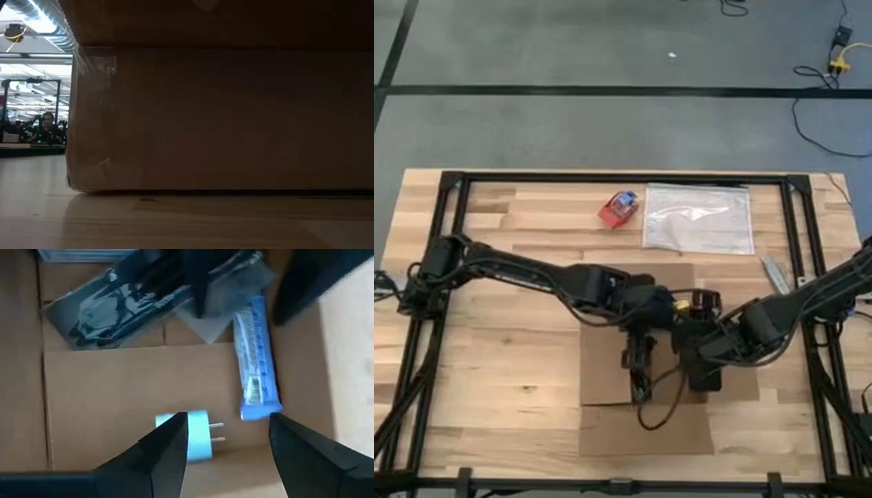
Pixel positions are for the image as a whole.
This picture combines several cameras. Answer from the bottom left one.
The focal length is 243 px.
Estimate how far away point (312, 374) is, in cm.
18.6
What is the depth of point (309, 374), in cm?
18.9
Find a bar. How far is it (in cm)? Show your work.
Pixel: (257, 360)
Opposite edges: (245, 309), (262, 418)
Span in pixels = √((262 − 245)² + (418 − 309)²) = 110 px
True span ≈ 10.4 cm
Depth = focal length × true span / span in pixels = 243 × 10.4 / 110 = 23.0 cm
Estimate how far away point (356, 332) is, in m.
0.174
